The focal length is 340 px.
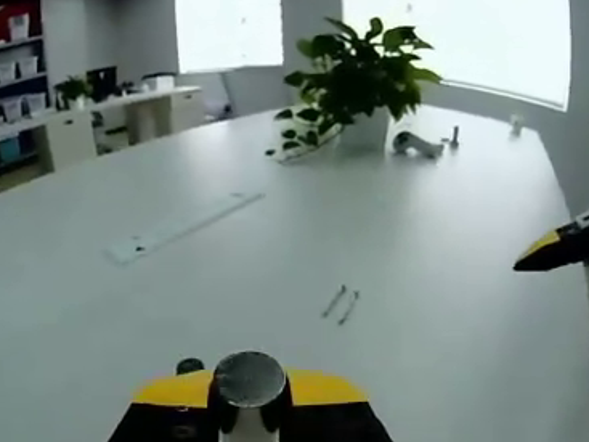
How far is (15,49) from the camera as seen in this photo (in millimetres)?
3088

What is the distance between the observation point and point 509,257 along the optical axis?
0.43 metres

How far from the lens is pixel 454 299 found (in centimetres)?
35.7

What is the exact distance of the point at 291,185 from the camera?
25.79 inches

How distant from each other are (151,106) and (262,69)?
197.1 centimetres

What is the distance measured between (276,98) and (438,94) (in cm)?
125.9

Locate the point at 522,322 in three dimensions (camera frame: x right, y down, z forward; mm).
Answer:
(267, 112, 314)

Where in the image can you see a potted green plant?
(358, 85)

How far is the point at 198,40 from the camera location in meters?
3.58

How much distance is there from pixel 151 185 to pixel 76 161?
2259 millimetres

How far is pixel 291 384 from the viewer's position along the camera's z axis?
96mm

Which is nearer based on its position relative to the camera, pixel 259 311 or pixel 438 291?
pixel 259 311

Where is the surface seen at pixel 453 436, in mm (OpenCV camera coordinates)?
(133, 166, 208)

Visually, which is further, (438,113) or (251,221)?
(438,113)

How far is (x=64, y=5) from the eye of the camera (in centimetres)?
347.2

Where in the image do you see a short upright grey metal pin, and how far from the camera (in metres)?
[249,396], 0.084 metres

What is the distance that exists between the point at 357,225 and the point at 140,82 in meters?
3.76

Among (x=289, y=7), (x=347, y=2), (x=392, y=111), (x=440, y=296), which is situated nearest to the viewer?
(x=440, y=296)

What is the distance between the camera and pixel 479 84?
201.4 cm
